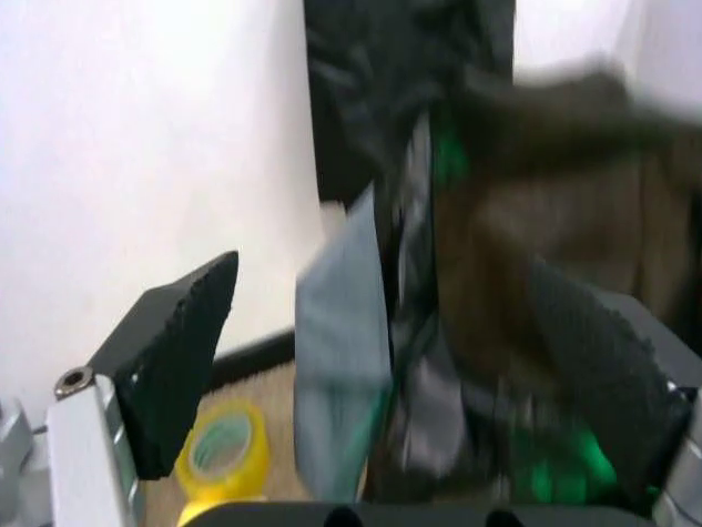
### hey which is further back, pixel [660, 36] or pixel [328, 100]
Pixel [660, 36] is further away.

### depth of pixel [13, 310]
Approximately 49.2 cm.

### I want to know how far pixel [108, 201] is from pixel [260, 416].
Roughly 30.9 cm.

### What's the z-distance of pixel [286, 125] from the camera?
53.6 cm from the camera.

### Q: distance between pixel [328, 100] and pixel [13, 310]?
It's about 48.7 cm.

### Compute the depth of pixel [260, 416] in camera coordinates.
Approximately 52.7 cm.

